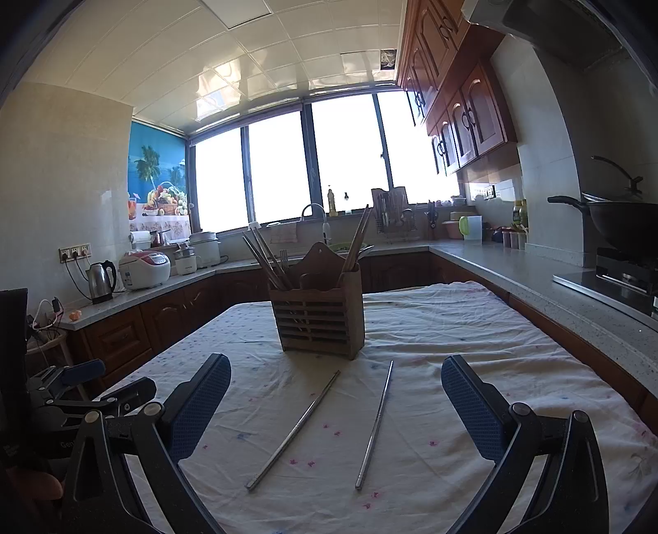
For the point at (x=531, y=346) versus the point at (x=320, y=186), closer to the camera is the point at (x=531, y=346).
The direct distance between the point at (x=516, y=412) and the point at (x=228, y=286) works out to 178 cm.
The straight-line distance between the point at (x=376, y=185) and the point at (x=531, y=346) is 200 cm.
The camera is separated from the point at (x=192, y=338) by 53 cm.
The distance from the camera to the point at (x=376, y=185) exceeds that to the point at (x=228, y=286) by 41 cm.
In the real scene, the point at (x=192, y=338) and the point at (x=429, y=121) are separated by 190 cm, point to point.
